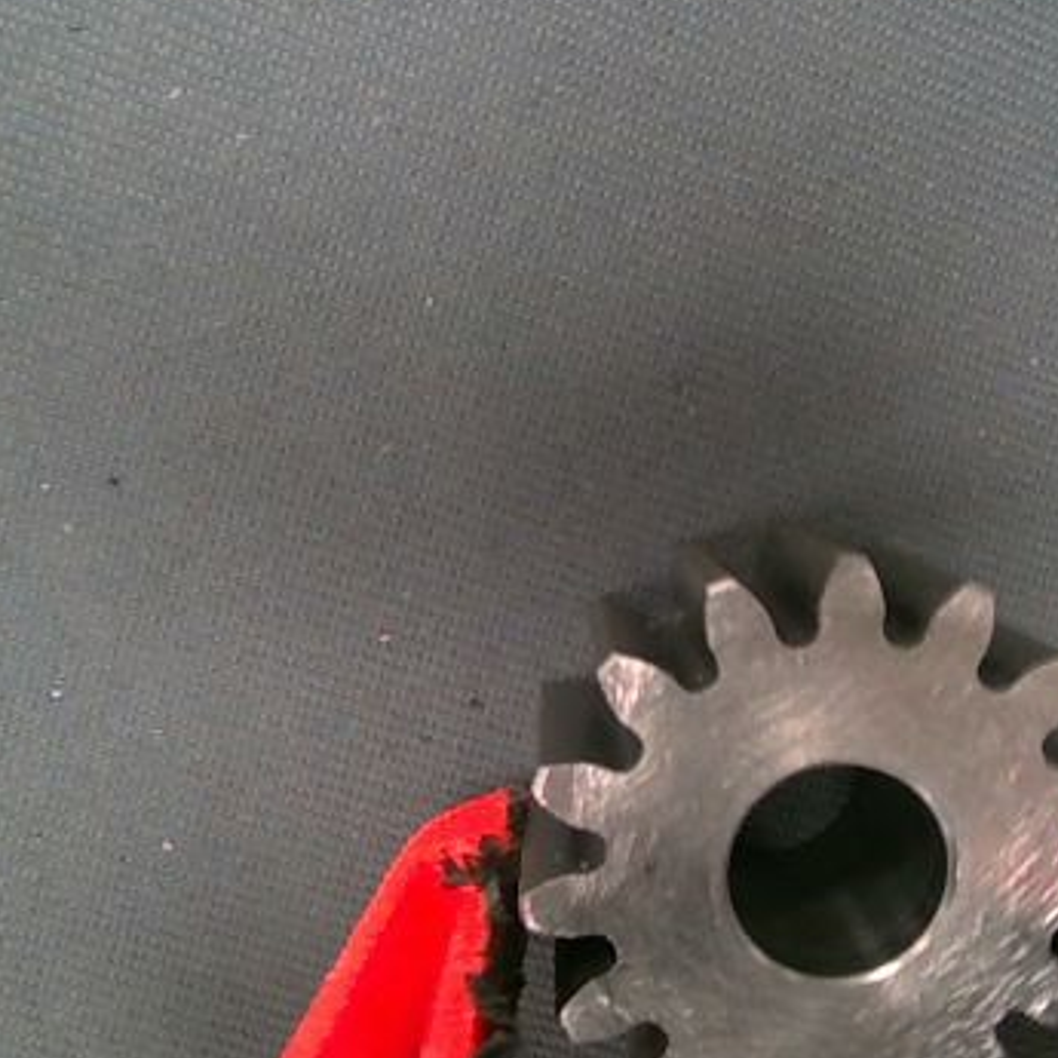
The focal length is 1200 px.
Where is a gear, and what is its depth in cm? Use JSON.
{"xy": [826, 872], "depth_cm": 9.2}
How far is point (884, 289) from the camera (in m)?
0.099
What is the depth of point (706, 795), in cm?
7.8
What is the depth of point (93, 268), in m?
0.093
